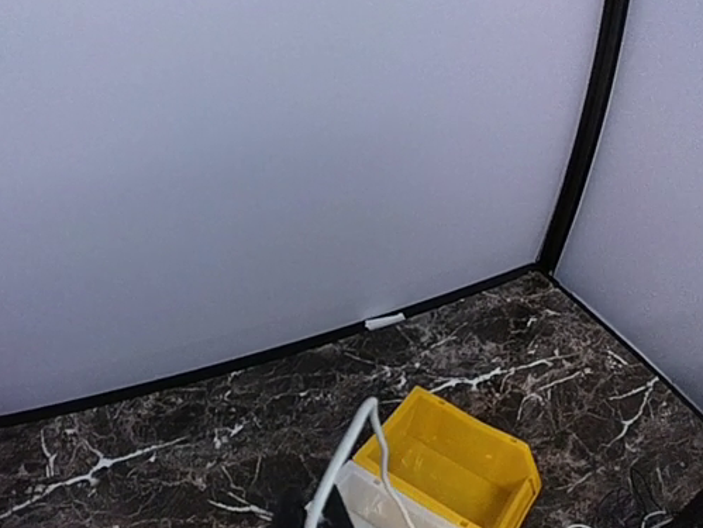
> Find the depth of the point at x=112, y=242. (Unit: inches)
18.2 in
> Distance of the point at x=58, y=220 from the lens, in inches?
16.4 in
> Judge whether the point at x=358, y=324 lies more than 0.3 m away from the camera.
yep
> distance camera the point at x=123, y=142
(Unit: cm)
41.0 cm
